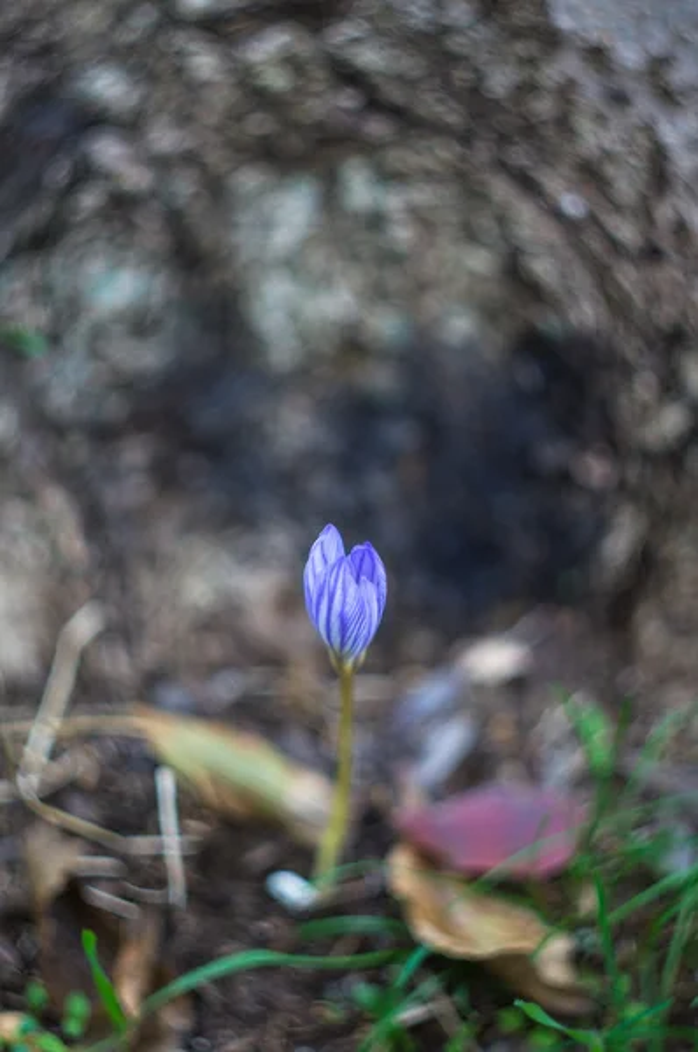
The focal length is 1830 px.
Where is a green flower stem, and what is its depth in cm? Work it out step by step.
Pixel: (342, 786)
Edge pixels: (325, 888), (351, 668)
Apparent size = sqrt((351 - 325)^2 + (888 - 668)^2) = 222 px
True size ≈ 5.9 cm
Depth = focal length * true size / apparent size = 1830 * 5.9 / 222 = 48.6 cm
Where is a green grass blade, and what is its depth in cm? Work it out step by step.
Pixel: (262, 963)
Edge pixels: (144, 1002), (400, 951)
Apparent size = sqrt((400 - 144)^2 + (1002 - 951)^2) = 261 px
True size ≈ 6.2 cm
Depth = focal length * true size / apparent size = 1830 * 6.2 / 261 = 43.5 cm
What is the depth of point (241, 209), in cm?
55.7
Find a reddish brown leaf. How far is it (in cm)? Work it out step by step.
Pixel: (498, 830)
Edge pixels: (398, 828), (579, 830)
Apparent size = sqrt((579 - 398)^2 + (830 - 828)^2) = 181 px
True size ≈ 4.8 cm
Depth = focal length * true size / apparent size = 1830 * 4.8 / 181 = 48.5 cm
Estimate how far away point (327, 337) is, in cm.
58.7
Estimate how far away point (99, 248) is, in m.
0.543
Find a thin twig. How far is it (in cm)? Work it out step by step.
Pixel: (56, 693)
Edge pixels: (21, 793), (92, 600)
Apparent size = sqrt((92 - 21)^2 + (793 - 600)^2) = 206 px
True size ≈ 6.0 cm
Depth = focal length * true size / apparent size = 1830 * 6.0 / 206 = 53.3 cm
